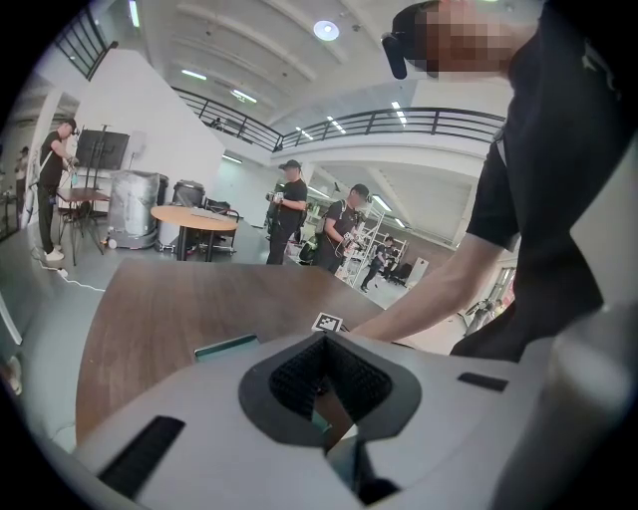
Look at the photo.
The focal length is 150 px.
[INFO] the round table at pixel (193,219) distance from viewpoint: 1.19 m
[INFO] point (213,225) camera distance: 1.24 m
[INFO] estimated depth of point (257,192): 5.42 m
